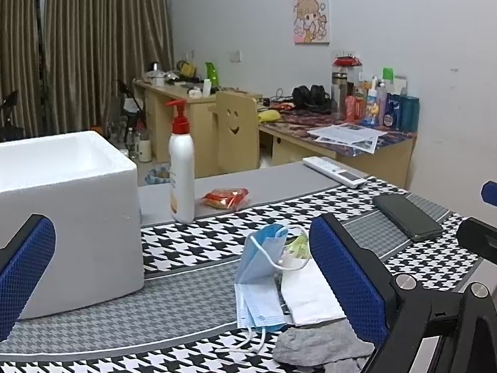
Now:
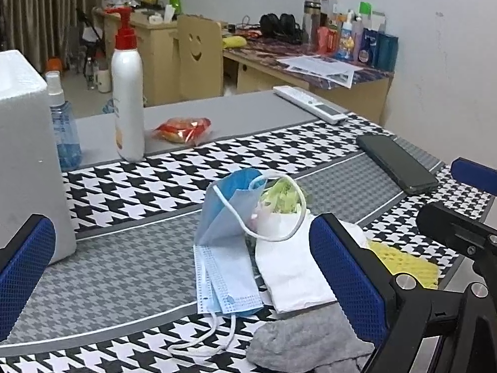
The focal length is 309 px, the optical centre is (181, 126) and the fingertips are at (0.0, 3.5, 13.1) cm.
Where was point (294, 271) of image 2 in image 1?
[310, 298]
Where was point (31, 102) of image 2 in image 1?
[126, 177]
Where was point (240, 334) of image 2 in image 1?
[268, 343]
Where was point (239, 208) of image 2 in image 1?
[269, 250]
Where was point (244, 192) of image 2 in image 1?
[272, 239]
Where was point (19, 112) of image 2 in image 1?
[114, 184]
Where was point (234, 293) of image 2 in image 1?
[264, 314]
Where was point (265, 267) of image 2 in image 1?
[288, 296]
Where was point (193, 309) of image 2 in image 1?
[233, 326]
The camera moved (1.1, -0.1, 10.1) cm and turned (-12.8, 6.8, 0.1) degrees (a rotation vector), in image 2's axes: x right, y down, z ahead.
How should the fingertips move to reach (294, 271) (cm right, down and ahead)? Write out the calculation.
Match in image 1: (310, 298)
Lens distortion: too large to triangulate
Depth by eye ≈ 22.0 cm
Right of the camera ≈ 9.3 cm
Down from the camera ≈ 11.9 cm
Offset = (right, down, depth) − fingertips = (9.3, 11.9, 22.0) − (0.0, 3.5, 13.1) = (9.3, 8.4, 8.9) cm
Is that point where the fingertips would close? no
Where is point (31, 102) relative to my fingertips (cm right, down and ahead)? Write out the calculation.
Match in image 1: (126, 177)
Lens distortion: too large to triangulate
Depth by eye ≈ 18.5 cm
Right of the camera ≈ -9.8 cm
Down from the camera ≈ -1.6 cm
Offset = (right, down, depth) − fingertips = (-9.8, -1.6, 18.5) − (0.0, 3.5, 13.1) = (-9.8, -5.1, 5.4) cm
Is that point where the fingertips would close? no
